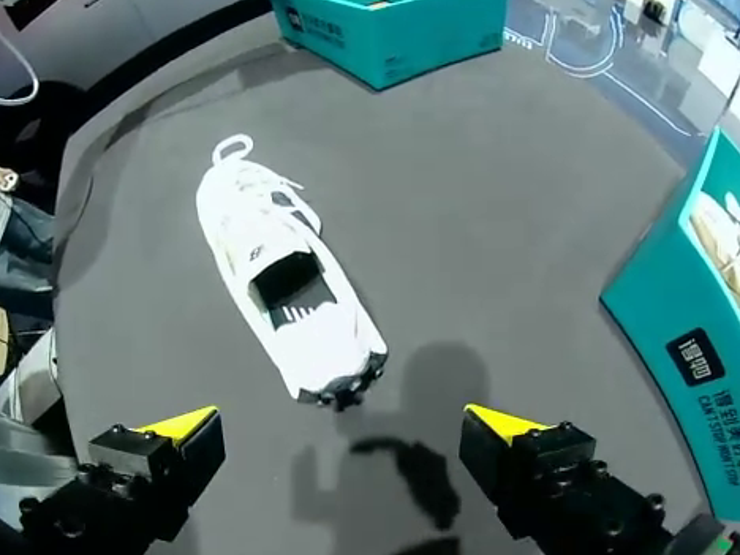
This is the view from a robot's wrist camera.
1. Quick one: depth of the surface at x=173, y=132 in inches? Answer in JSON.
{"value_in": 19.1}
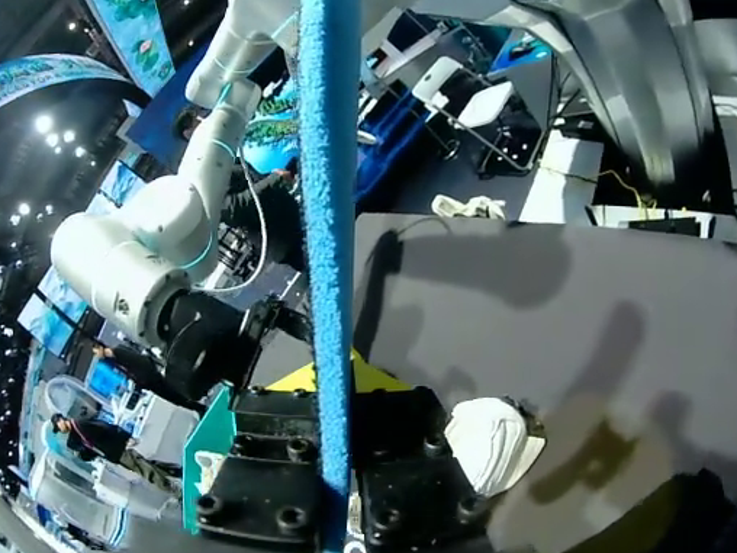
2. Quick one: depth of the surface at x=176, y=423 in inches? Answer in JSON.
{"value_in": 145.1}
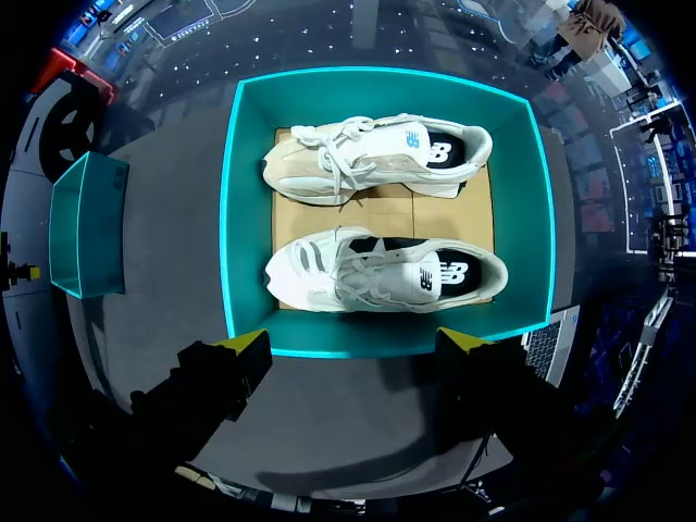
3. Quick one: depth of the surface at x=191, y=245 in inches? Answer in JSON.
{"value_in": 13.1}
